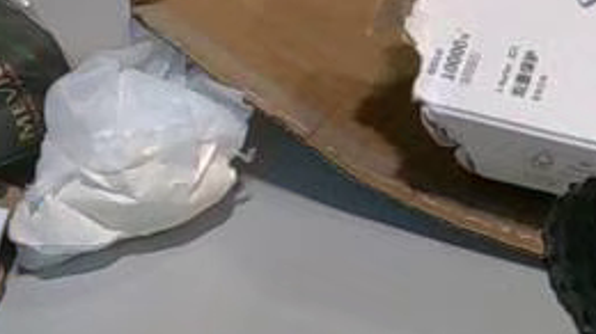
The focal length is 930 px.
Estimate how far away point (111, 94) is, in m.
0.218
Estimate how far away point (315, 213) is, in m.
0.224
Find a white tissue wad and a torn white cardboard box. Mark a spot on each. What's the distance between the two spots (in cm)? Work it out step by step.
White tissue wad: pixel (147, 136), depth ≈ 21.2 cm
Torn white cardboard box: pixel (574, 60), depth ≈ 20.1 cm
Offset in the image plane ≈ 9.4 cm
Depth offset = 21.2 − 20.1 = 1.1 cm
Distance = √(offset in the image plane² + depth offset²) = √(9.4² + 1.1²) = 9.5 cm
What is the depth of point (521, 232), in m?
0.209
